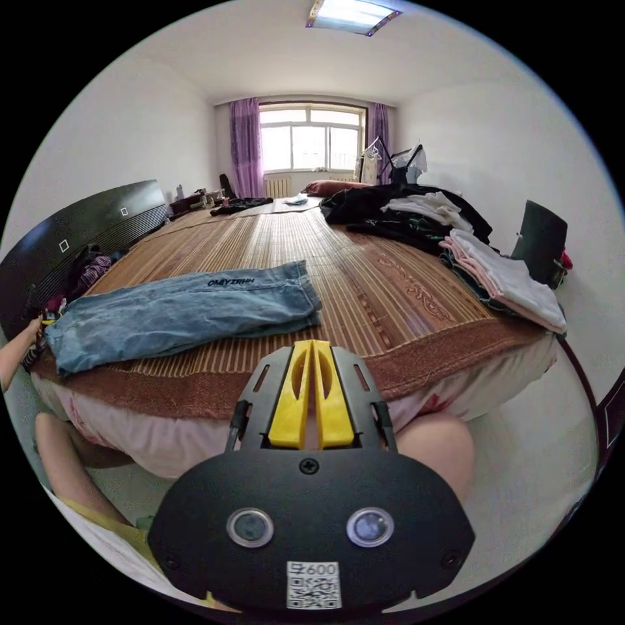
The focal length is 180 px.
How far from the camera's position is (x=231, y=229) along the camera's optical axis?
86.7 centimetres

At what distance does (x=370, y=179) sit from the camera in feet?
9.59

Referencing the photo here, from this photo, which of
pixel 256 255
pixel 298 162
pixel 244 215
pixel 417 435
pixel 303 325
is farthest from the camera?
pixel 298 162

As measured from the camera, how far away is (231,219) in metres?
1.07

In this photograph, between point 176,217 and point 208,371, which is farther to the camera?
point 176,217

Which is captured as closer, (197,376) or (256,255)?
(197,376)

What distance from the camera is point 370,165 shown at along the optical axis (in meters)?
2.76

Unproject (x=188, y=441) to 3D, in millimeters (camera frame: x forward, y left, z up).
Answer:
(196, 171, -171)

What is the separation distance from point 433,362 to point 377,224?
66.2 cm

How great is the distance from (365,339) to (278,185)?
5.04m

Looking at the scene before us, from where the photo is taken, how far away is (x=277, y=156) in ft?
11.62

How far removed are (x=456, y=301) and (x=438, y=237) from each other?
1.268 ft

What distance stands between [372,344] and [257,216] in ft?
3.77

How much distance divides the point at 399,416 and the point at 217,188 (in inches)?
199.22

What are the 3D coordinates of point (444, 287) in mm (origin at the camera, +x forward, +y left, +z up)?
(352, -308, 77)

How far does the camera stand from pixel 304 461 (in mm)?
46

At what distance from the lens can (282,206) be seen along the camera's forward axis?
1.36m

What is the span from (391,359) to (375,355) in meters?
0.03

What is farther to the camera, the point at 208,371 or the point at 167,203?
the point at 167,203

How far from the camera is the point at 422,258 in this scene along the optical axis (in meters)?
0.47

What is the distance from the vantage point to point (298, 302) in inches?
13.78

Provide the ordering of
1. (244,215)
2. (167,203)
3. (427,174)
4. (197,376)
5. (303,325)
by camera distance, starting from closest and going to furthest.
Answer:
(197,376) → (303,325) → (244,215) → (167,203) → (427,174)

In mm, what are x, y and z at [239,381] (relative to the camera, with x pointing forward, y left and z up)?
(247, 101, -86)
